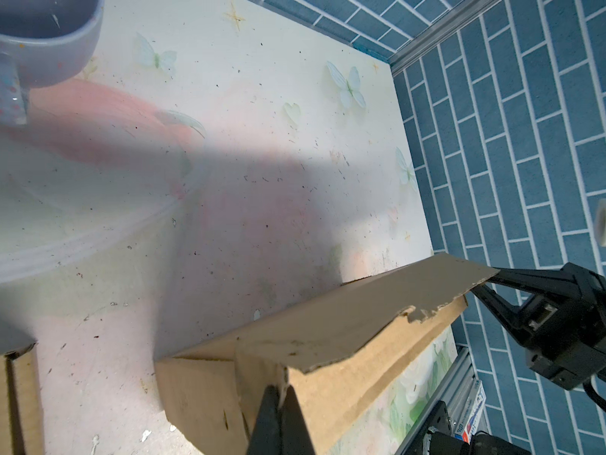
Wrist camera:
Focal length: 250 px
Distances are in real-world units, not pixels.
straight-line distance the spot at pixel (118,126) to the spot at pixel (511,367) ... 92 centimeters
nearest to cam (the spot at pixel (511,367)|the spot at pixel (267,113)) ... the spot at pixel (267,113)
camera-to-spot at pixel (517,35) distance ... 60 centimeters
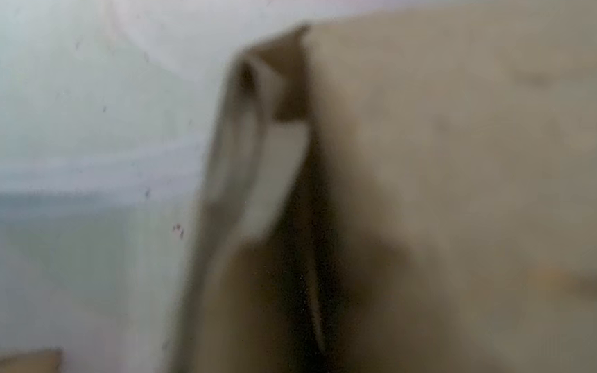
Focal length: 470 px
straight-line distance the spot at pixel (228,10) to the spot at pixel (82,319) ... 11 centimeters
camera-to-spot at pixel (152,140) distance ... 17 centimeters
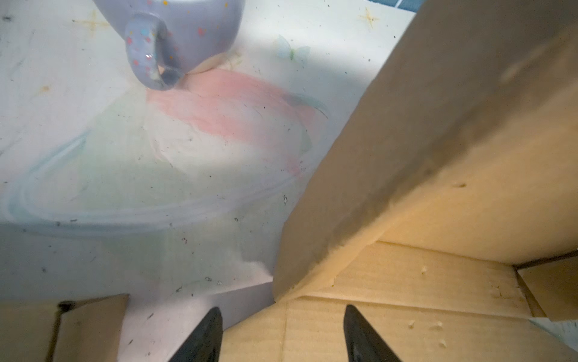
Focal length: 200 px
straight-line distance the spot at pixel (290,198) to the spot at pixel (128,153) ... 14 centimeters
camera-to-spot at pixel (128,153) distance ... 17 centimeters
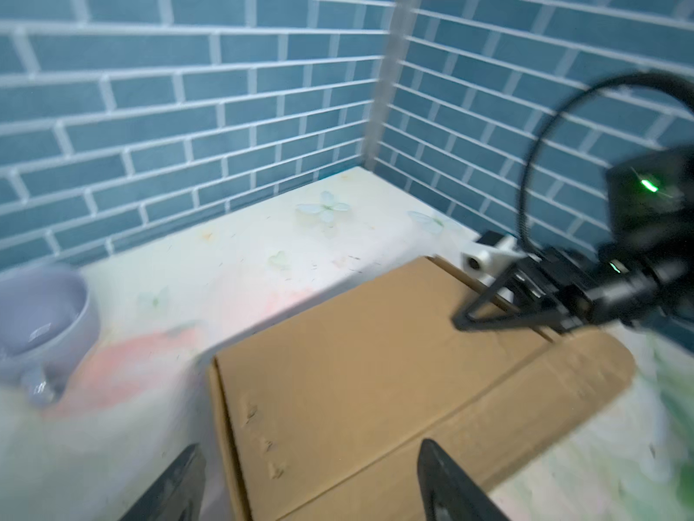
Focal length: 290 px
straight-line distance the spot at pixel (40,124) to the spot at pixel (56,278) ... 17 centimeters
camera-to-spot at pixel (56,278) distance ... 28 centimeters
